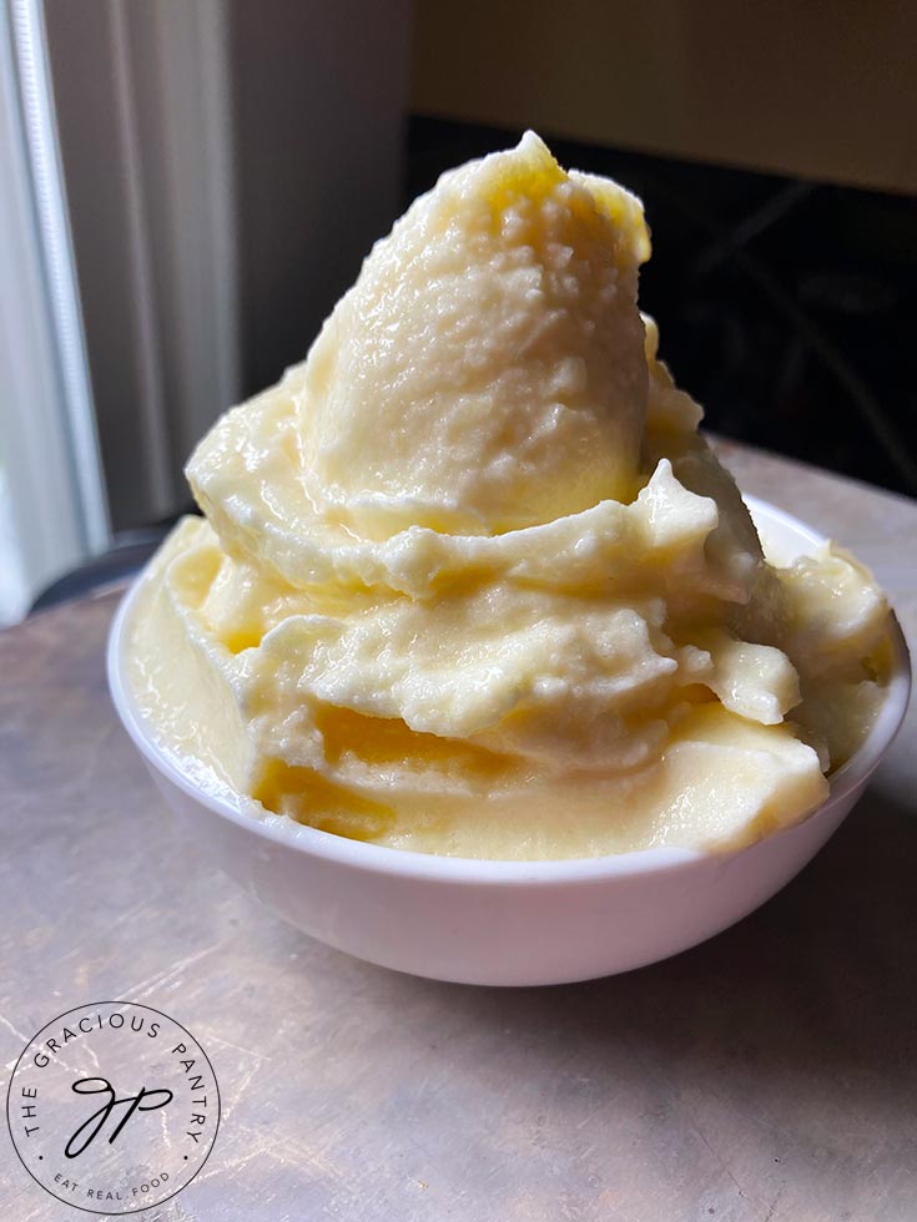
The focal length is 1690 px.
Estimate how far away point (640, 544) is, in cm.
25.5
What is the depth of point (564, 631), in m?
0.25
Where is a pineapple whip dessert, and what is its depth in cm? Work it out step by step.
Position in the image: (498, 564)
Opposite edges: (286, 377), (797, 819)
Size in pixels = sqrt((797 - 286)^2 + (819 - 377)^2) = 676 px
Real size: about 10.5 cm
Distance = focal length * real size / size in pixels = 1690 * 10.5 / 676 = 26.2 cm
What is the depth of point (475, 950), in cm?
25.4
